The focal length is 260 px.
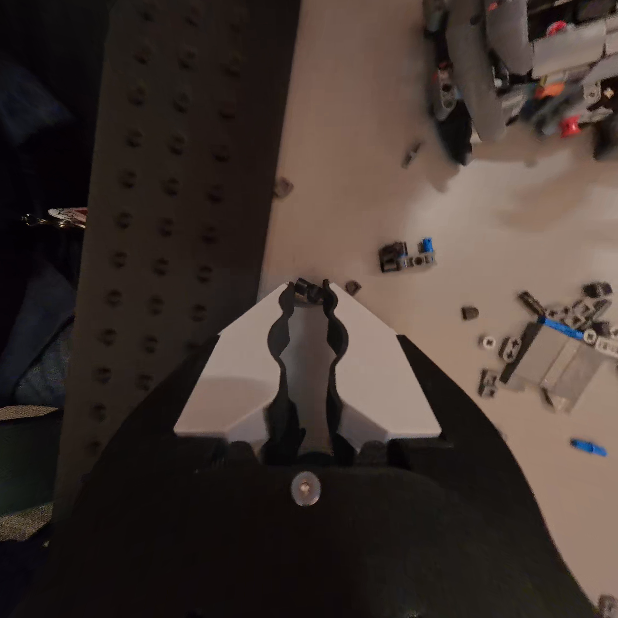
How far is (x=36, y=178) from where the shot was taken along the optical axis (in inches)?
9.15

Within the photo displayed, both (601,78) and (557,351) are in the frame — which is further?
(557,351)

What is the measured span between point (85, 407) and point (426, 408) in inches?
6.98

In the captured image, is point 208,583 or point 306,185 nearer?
point 208,583

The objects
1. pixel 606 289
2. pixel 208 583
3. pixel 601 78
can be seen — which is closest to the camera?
pixel 208 583

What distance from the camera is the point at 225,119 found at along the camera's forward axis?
0.14 metres

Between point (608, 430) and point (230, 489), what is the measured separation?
0.23m

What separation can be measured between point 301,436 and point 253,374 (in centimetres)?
10.6

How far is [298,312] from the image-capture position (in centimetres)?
16.1

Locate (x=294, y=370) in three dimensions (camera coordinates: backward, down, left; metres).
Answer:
(-0.162, 0.038, 0.009)

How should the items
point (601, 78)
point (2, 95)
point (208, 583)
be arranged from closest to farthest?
point (208, 583) → point (601, 78) → point (2, 95)

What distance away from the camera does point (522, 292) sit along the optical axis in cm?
15.6

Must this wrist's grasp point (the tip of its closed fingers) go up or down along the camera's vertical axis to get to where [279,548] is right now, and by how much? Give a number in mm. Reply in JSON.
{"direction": "down", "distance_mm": 54}

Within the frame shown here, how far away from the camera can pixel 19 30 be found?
0.24 meters

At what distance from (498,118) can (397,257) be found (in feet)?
0.25

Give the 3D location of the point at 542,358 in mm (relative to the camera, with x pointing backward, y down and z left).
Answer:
(-149, 29, -134)

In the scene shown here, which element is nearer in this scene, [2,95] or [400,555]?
[400,555]

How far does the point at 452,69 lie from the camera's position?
5.19 inches

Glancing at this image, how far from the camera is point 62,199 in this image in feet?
0.83

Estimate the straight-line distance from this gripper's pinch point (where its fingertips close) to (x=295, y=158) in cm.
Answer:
7.7

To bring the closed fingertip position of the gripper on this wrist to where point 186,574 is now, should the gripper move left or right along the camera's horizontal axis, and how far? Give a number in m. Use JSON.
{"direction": "left", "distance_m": 0.019}

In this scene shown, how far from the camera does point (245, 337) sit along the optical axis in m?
0.09

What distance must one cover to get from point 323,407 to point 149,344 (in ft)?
0.35

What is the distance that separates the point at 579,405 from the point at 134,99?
309mm

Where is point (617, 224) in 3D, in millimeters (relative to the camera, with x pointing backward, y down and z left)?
(-153, -50, -182)

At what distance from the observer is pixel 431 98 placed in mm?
153

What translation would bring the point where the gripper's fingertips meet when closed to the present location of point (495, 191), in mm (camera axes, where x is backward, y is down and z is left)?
(-2, -55, -111)
